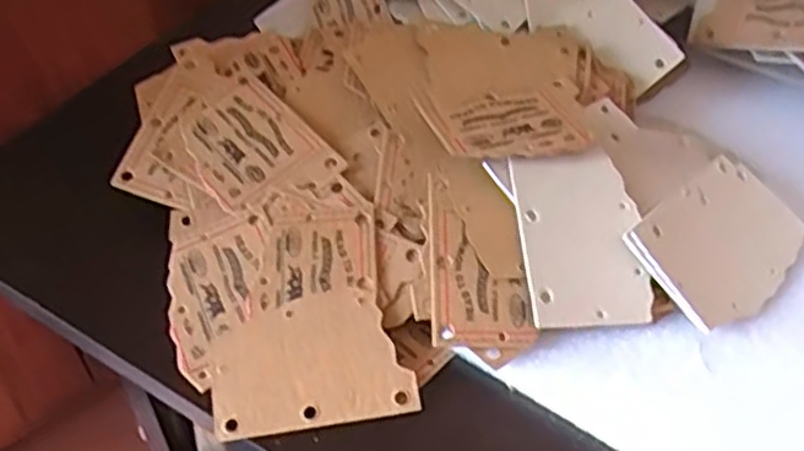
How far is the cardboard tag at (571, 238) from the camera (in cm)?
34.3
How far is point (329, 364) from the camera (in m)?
0.324
